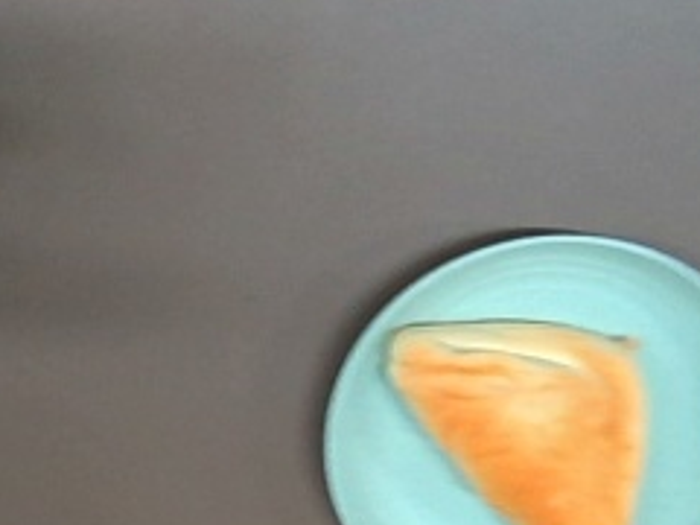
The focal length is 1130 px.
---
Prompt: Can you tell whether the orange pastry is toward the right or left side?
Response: right

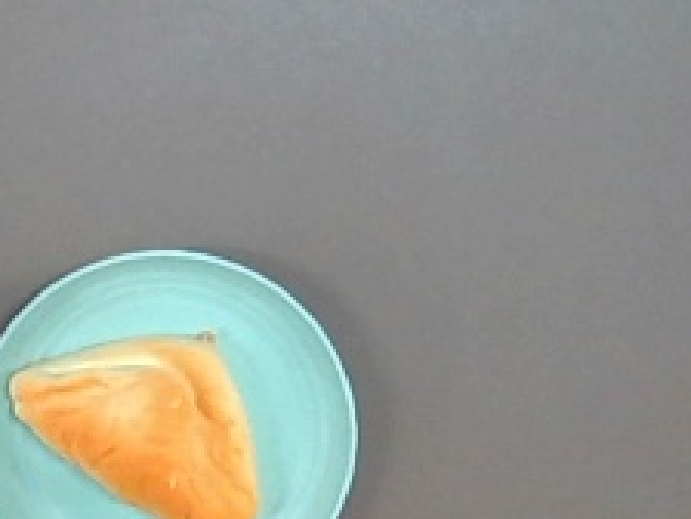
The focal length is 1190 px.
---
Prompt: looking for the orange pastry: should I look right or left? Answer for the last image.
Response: left

